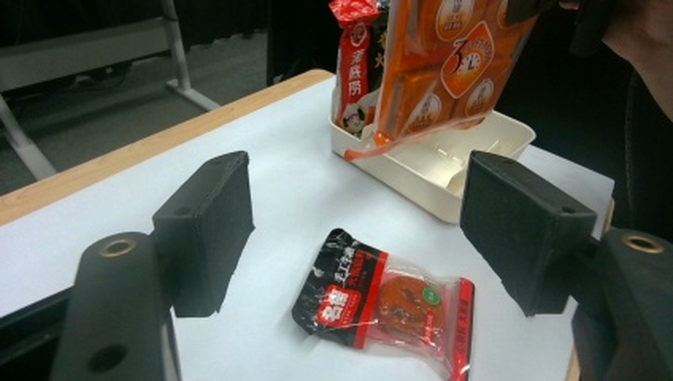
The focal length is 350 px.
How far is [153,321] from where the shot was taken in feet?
0.172

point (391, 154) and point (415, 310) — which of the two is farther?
point (391, 154)

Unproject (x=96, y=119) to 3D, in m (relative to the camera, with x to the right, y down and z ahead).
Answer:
(-1.168, -0.345, 1.659)

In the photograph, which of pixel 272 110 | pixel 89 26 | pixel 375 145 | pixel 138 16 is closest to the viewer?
pixel 375 145

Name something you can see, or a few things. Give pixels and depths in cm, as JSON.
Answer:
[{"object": "small red-black packet", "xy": [386, 299], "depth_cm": 31.2}]

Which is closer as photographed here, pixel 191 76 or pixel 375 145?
pixel 375 145

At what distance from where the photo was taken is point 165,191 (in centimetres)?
41.1

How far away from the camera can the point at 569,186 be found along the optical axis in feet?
1.615

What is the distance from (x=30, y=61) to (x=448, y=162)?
1669 mm

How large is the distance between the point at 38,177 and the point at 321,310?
1.504 meters

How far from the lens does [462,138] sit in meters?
0.482

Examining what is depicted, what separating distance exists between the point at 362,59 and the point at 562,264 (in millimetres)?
386

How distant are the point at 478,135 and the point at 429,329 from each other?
0.929ft

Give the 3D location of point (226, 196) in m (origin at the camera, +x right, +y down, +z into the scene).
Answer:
(-0.028, 0.001, 0.086)

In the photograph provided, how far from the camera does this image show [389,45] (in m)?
0.247

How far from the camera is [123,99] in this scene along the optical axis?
182.1 centimetres

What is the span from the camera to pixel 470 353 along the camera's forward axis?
290 millimetres

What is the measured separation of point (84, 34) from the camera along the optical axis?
1.461 m
